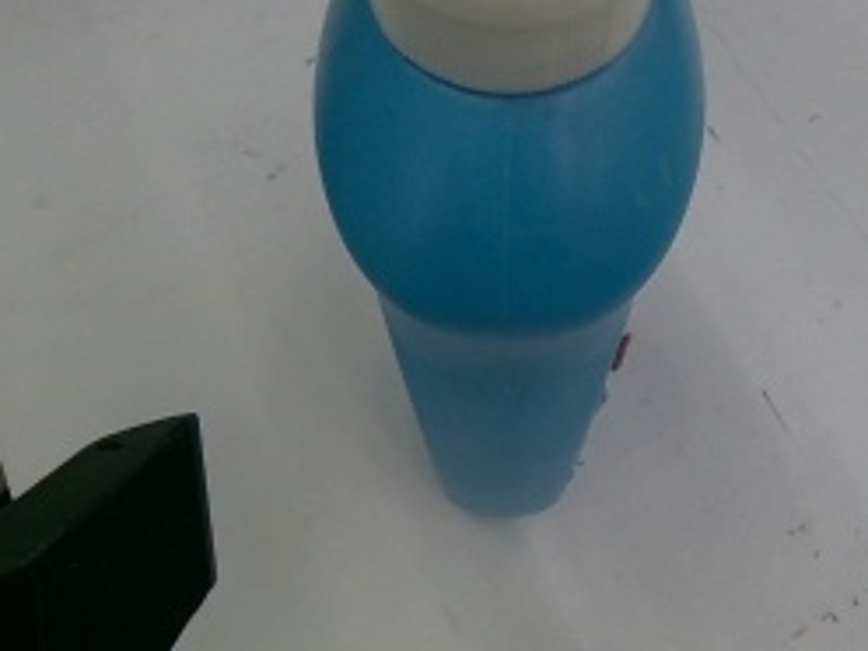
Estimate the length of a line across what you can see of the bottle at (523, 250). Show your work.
Actual size ≈ 4.1 cm
Edge pixels: (348, 250), (666, 250)
Size in pixels = 666 − 348 = 318 px
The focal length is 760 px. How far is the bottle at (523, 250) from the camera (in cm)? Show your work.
Distance = focal length × actual size / size in pixels = 760 × 4.1 / 318 = 9.8 cm
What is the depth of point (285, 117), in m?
0.29
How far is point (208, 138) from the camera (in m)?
0.29
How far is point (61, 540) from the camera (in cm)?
6.8
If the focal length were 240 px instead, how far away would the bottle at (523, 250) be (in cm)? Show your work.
Distance = focal length × actual size / size in pixels = 240 × 4.1 / 318 = 3.1 cm
